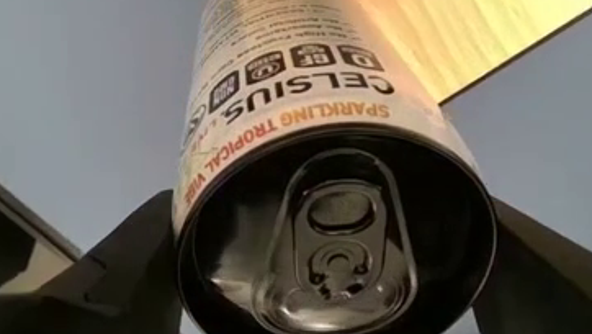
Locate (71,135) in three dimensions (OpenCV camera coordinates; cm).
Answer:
(-14.3, -2.0, 33.3)

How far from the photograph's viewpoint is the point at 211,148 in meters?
0.088

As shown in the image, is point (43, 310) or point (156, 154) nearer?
point (43, 310)

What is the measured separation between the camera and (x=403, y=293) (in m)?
0.094

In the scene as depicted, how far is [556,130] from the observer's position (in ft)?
0.994

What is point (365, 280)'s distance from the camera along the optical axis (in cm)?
9.2

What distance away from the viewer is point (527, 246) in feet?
0.275

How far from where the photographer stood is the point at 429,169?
0.285 feet

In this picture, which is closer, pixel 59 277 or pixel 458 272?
pixel 59 277

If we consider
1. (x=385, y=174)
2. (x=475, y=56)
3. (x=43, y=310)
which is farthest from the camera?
(x=475, y=56)

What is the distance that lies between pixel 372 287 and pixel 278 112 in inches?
1.33

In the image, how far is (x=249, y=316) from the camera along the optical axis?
0.096 meters

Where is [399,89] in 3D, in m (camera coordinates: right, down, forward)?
(0.018, -0.014, 0.094)

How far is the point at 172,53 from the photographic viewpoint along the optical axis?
0.302 meters

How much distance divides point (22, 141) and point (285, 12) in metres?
0.283

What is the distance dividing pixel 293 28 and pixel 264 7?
0.058 ft

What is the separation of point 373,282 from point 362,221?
0.012 metres

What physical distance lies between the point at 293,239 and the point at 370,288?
0.016 m

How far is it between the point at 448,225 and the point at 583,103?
0.247 meters

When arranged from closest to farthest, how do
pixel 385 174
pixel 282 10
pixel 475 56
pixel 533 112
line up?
pixel 385 174, pixel 282 10, pixel 475 56, pixel 533 112

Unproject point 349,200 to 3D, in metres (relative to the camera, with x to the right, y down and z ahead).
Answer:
(0.009, 0.005, 0.087)

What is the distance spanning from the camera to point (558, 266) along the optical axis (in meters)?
0.077

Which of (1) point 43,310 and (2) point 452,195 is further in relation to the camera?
(2) point 452,195
